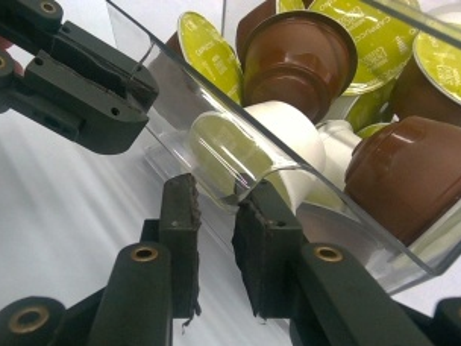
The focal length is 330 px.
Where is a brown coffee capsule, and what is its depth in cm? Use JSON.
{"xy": [419, 163], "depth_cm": 8.5}
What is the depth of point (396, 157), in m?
0.088
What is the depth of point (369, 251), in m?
0.076
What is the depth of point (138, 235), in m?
0.189
